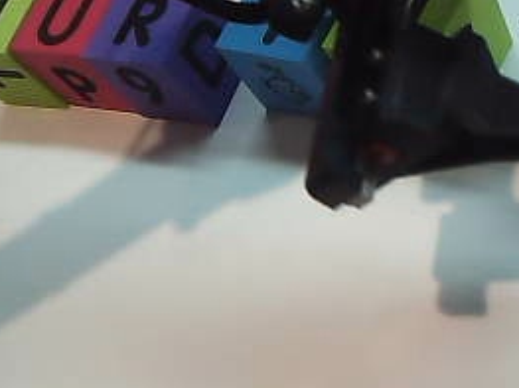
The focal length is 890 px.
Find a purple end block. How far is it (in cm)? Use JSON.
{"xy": [154, 52], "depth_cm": 39.9}
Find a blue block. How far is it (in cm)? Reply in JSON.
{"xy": [283, 69], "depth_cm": 37.5}
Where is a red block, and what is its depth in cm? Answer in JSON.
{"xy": [68, 12], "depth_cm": 43.9}
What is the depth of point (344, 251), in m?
0.370
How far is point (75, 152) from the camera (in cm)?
46.6
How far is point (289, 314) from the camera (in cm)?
36.7
